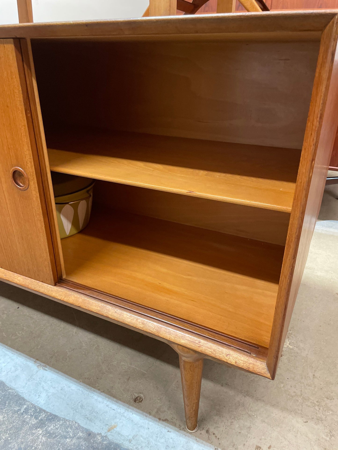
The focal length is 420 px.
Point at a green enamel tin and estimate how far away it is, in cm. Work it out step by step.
Pixel: (72, 202)
Edge pixels: (71, 175), (72, 234)
Span in pixels = √((72 - 71)² + (234 - 175)²) = 59 px
Real span ≈ 15.2 cm
Depth = focal length · real span / span in pixels = 420 · 15.2 / 59 = 108.2 cm
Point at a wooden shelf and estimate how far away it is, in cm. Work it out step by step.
Pixel: (181, 165)
Edge pixels: (48, 145), (295, 181)
Span in pixels = √((295 - 48)² + (181 - 145)²) = 250 px
Real span ≈ 49.8 cm
Depth = focal length · real span / span in pixels = 420 · 49.8 / 250 = 83.7 cm
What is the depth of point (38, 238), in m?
0.867
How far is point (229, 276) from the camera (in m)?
0.946
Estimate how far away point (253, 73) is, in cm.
91.0
